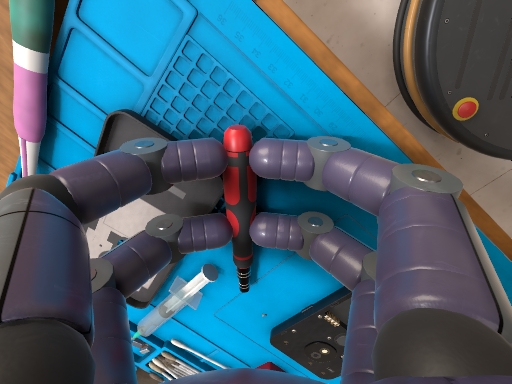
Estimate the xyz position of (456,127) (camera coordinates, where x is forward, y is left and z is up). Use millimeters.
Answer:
(565, -443, 143)

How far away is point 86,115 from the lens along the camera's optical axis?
0.143 metres

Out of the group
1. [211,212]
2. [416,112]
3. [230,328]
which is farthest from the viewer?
[416,112]

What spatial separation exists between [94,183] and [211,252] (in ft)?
0.341

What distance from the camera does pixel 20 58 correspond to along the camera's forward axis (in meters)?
0.121

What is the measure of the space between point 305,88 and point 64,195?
4.14 inches

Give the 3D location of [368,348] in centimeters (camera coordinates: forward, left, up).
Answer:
(8.1, -3.6, -5.0)

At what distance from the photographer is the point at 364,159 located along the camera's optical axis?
9.8cm

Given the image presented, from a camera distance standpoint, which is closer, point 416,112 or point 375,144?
point 375,144

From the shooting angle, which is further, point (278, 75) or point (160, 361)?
point (160, 361)

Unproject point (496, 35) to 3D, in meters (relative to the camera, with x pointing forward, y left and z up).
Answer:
(0.481, -0.453, 0.295)

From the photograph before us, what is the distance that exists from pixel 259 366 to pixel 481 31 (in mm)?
673

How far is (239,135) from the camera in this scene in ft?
0.379

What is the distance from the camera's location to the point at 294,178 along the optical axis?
0.386ft

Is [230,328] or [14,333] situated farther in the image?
[230,328]

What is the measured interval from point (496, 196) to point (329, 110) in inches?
43.23

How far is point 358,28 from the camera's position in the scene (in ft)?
2.358

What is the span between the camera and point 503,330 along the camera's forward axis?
0.140 ft

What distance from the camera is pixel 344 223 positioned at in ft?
0.497

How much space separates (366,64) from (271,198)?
0.783m

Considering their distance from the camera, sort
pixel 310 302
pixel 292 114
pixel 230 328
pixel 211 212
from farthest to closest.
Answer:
1. pixel 230 328
2. pixel 310 302
3. pixel 211 212
4. pixel 292 114

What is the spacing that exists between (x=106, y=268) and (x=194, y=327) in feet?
0.471

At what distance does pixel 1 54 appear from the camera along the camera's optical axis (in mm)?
137
